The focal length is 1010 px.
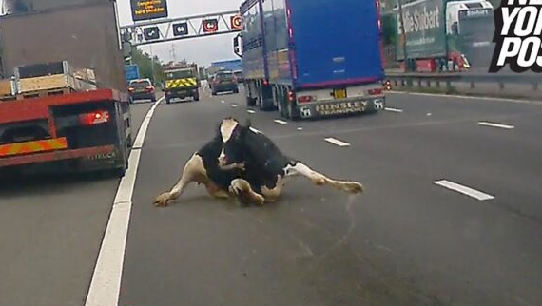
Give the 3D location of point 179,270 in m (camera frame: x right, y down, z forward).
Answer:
(-0.73, 0.93, 7.97)

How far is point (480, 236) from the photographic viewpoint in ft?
28.0

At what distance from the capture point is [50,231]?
1040 centimetres

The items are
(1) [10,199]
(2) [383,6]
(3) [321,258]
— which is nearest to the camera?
(3) [321,258]

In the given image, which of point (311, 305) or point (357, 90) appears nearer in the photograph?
point (311, 305)

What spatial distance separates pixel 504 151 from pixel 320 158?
2.83 meters

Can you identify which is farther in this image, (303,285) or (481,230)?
(481,230)

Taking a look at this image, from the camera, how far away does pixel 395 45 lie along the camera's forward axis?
62.5m

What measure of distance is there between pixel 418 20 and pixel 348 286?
158 ft

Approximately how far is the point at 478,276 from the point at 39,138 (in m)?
8.50

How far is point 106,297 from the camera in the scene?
7193mm

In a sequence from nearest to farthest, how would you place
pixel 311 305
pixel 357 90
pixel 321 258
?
pixel 311 305
pixel 321 258
pixel 357 90

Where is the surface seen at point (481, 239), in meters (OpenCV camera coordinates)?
(1.74, 0.72, 8.37)

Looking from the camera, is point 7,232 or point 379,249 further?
point 7,232

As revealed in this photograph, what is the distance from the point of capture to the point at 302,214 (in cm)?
1045

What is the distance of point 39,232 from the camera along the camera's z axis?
10408mm

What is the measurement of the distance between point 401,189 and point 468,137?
245 inches

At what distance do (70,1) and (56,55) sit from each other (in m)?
1.66

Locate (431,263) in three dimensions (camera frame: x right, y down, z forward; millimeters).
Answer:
(1201, 831, 7605)

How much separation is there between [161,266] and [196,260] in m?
0.31

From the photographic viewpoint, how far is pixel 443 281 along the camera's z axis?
23.0ft

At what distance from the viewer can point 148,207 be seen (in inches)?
458

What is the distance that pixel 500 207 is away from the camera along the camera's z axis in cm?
995
